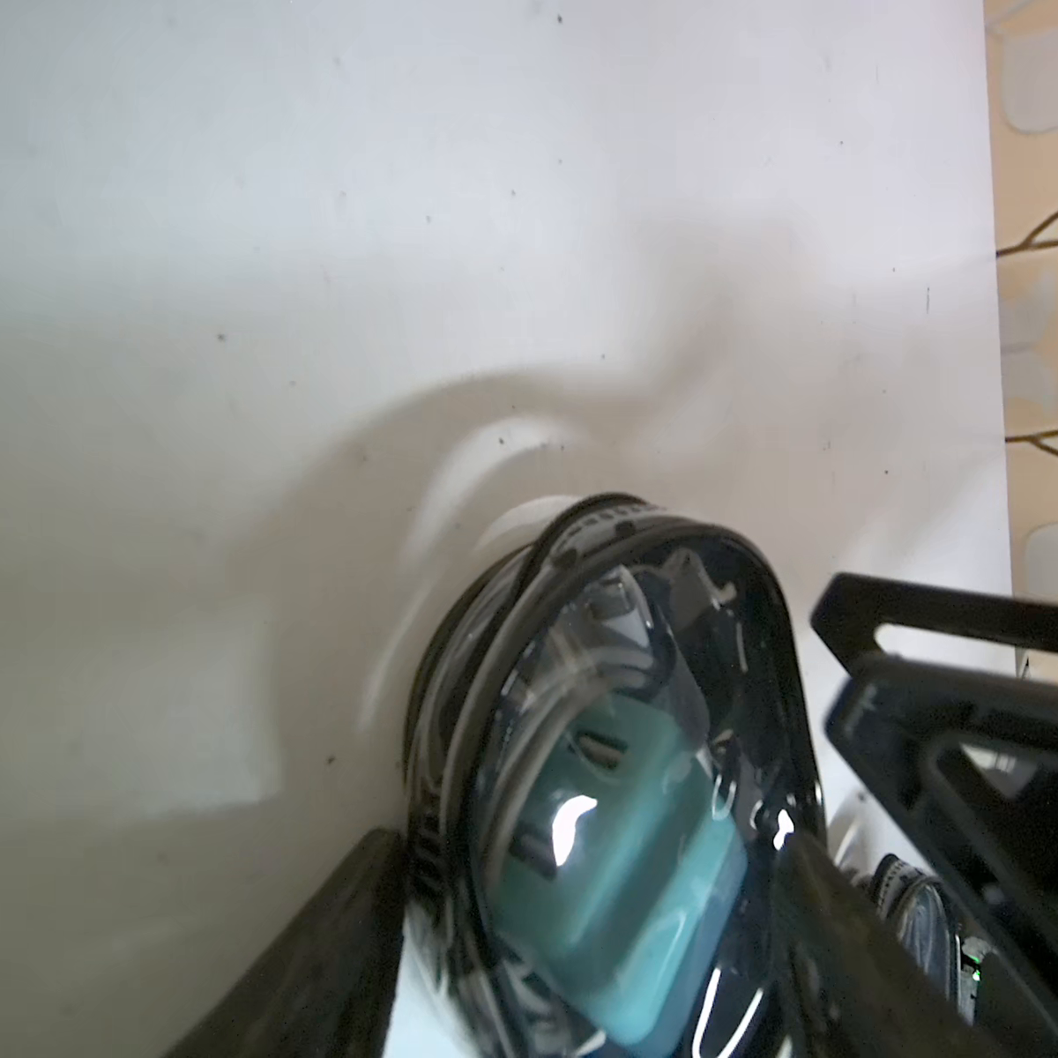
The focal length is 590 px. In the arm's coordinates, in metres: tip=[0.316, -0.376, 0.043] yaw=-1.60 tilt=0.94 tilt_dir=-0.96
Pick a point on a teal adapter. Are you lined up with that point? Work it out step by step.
Teal adapter: pixel (616, 879)
Going straight down, the gripper lands at: (578, 856)
Error right in the picture ≈ 0.006 m
Error up in the picture ≈ -0.005 m
Picture right, in the arm's axes = (cos(yaw), sin(yaw)) = (cos(-1.60), sin(-1.60)) = (-0.029, -1.000)
Picture up, in the arm's axes = (-sin(yaw), cos(yaw)) = (1.000, -0.029)
Move = error right · picture right + error up · picture up = 0.006 · (-0.029, -1.000) + (-0.005) · (1.000, -0.029) = (-0.005, -0.006) m
Goal = tip + move = (0.316, -0.376) + (-0.005, -0.006) = (0.311, -0.382) m
Distance to move = √((-0.005)² + (-0.006)²) = 0.008 m
Lined up (within 0.02 m)? 0.008 < 0.02, so yes
